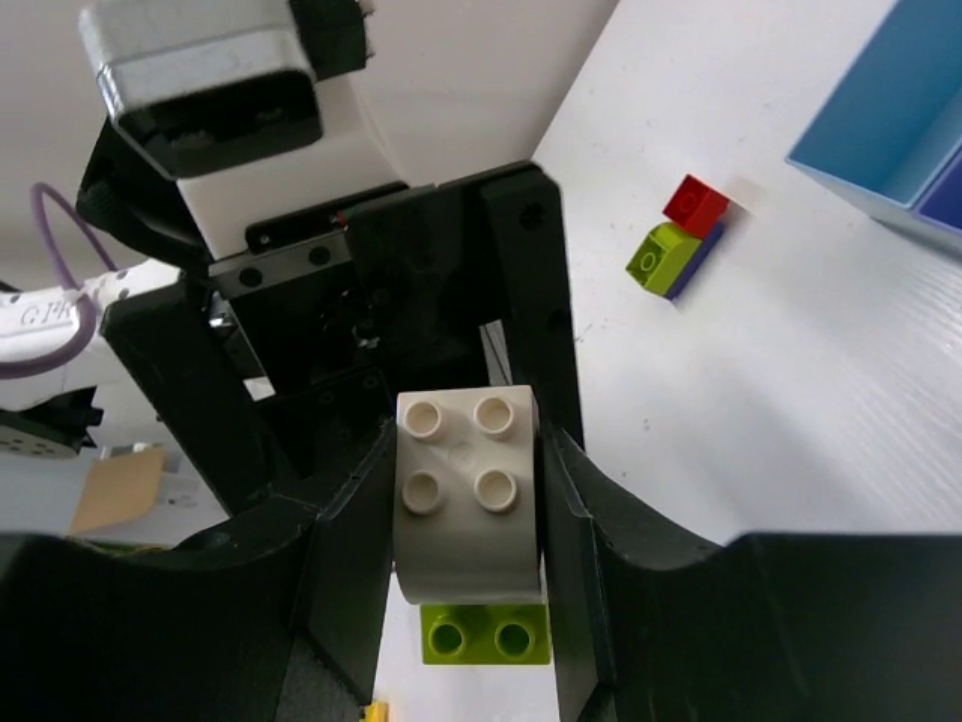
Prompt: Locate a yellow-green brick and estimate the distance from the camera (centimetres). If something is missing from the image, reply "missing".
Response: [484, 635], 13.4 centimetres

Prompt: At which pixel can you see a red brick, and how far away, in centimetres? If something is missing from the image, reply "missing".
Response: [696, 202], 39.4 centimetres

